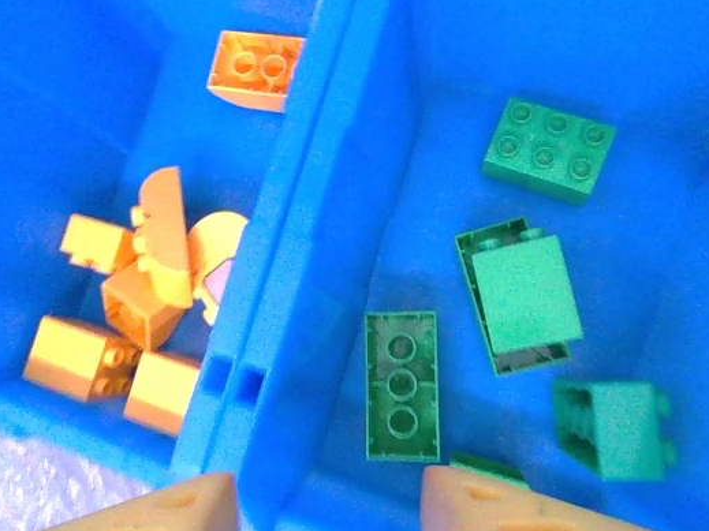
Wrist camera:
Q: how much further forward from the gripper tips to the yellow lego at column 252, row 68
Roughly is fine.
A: 22 cm or so.
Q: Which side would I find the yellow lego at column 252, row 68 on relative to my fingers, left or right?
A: The answer is left.
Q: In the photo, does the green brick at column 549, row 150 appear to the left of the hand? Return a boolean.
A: false
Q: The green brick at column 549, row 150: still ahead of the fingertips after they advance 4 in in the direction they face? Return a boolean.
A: true
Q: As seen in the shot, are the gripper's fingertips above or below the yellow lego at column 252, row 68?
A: The gripper's fingertips appear below the yellow lego at column 252, row 68 in the shot.
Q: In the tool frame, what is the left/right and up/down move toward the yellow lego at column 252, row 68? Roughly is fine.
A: Move the gripper 4 cm left and 6 cm up.
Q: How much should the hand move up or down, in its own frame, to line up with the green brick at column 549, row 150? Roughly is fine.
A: Go 3 cm up.
